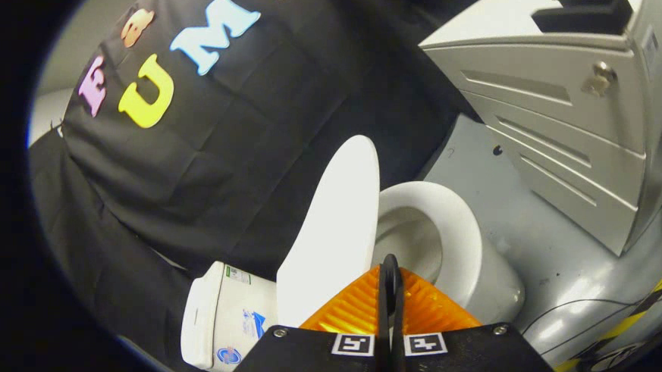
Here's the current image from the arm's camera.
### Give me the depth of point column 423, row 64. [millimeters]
950 millimeters

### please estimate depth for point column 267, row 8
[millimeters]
759 millimeters

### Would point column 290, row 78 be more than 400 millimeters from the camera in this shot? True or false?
true

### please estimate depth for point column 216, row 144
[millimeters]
930 millimeters

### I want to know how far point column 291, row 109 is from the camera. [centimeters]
93 centimeters

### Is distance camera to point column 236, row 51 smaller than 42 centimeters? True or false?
false

